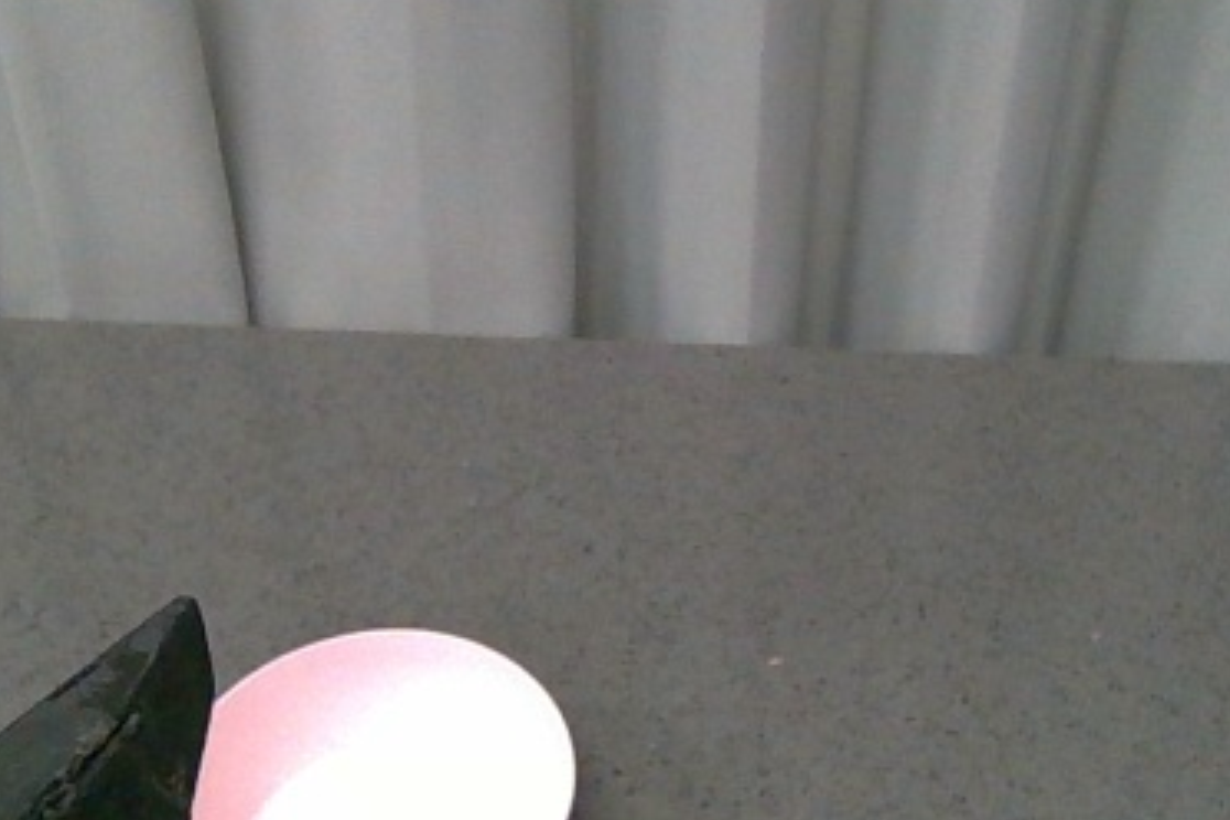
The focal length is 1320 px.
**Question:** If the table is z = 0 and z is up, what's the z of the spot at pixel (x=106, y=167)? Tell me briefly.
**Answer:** The spot at pixel (x=106, y=167) is 97mm above the table.

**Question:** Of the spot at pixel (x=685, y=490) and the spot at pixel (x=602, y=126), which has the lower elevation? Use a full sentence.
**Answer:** Of the spot at pixel (x=685, y=490) and the spot at pixel (x=602, y=126), the spot at pixel (x=685, y=490) is lower.

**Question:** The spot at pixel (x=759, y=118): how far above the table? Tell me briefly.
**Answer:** The spot at pixel (x=759, y=118) is 121mm above the table.

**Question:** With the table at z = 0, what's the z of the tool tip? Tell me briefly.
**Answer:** The tool tip's height over the table is 292mm.

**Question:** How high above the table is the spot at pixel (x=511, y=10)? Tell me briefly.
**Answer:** The spot at pixel (x=511, y=10) is 174mm above the table.

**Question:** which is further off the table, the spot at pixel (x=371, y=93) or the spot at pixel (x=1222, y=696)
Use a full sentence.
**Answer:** Of the spot at pixel (x=371, y=93) and the spot at pixel (x=1222, y=696), the spot at pixel (x=371, y=93) is higher.

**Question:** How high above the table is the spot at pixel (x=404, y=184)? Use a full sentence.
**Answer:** Relative to the table, the height of the spot at pixel (x=404, y=184) is 85mm.

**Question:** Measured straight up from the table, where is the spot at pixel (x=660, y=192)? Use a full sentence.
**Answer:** Measured up from the table, the spot at pixel (x=660, y=192) is at 73mm.

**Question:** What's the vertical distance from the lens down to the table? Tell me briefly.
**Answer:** The camera is 364mm above the table.

